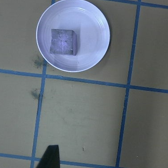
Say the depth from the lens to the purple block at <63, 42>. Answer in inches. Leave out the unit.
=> 20.5
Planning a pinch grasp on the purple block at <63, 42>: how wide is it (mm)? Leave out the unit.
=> 65
